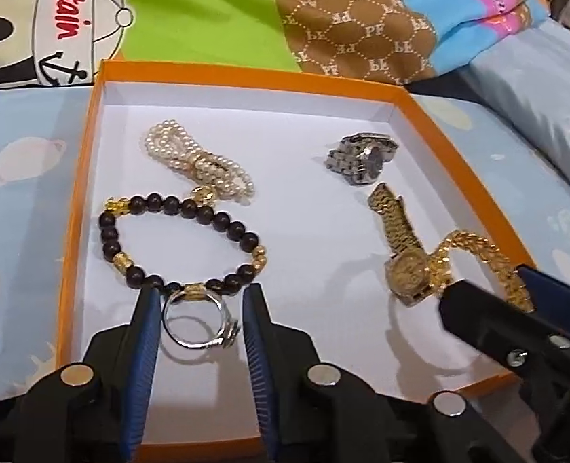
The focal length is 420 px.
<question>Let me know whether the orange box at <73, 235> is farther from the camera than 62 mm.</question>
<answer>yep</answer>
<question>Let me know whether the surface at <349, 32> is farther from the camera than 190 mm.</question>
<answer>yep</answer>
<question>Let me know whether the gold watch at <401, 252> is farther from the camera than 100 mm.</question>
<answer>yep</answer>
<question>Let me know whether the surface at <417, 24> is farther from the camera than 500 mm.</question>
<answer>nope</answer>
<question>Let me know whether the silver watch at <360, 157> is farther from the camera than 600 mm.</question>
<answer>nope</answer>
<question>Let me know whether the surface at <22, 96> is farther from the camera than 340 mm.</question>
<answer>nope</answer>
